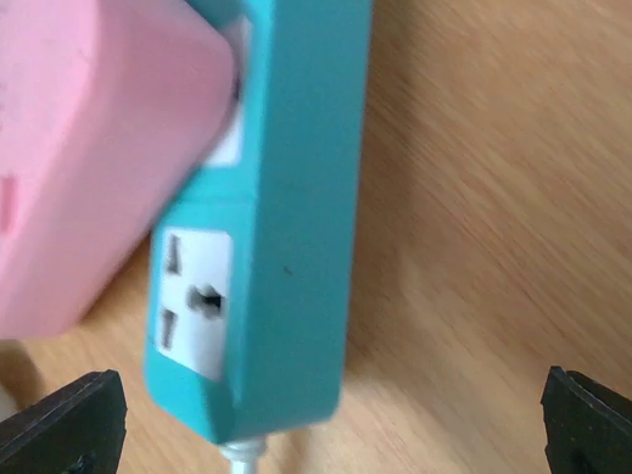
The camera sees pixel (242, 213) at a depth of ten centimetres.
The Euclidean distance from pixel (242, 213) to pixel (437, 104) measures seven centimetres.
The 3D distance between pixel (178, 115) and pixel (292, 373) comes to six centimetres.
A straight line from pixel (285, 267) to pixel (614, 422) would be seven centimetres long.
The depth of pixel (437, 104) is thirteen centimetres.
